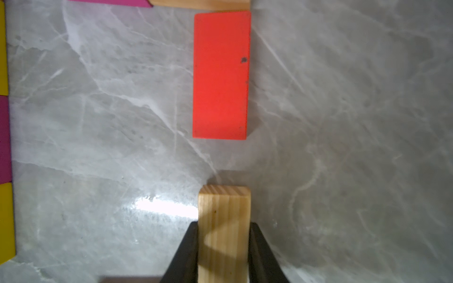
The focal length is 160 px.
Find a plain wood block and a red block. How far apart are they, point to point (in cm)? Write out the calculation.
Plain wood block: at (224, 201), depth ~ 8.7 cm
Red block: at (222, 30), depth ~ 8.1 cm
Difference across the image ~ 8.3 cm
Depth difference = 8.7 - 8.1 = 0.6 cm
Straight-line distance = sqrt(difference across the image**2 + depth difference**2) = sqrt(8.3**2 + 0.6**2) = 8.3 cm
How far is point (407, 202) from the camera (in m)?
0.09
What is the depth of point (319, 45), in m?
0.09
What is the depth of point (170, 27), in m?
0.10
